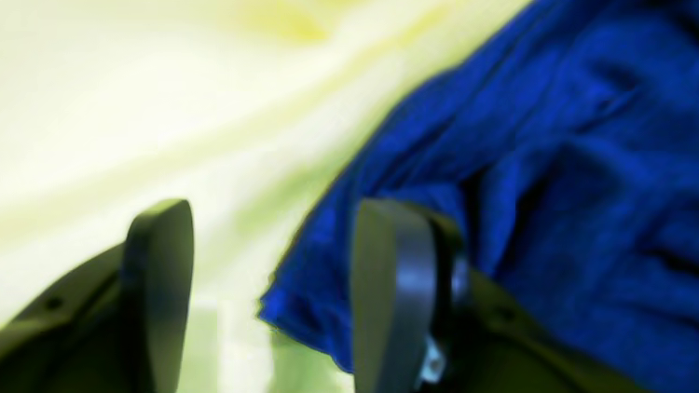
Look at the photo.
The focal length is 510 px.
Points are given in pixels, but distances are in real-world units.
Q: how far point <123, 64> from point <476, 91>
A: 12.3 cm.
Q: I'm trying to tell which is farther from the camera, point <41, 180> or point <411, 31>.
A: Point <411, 31>.
Q: What's the camera's distance to point <251, 336>?
A: 19.1 cm.
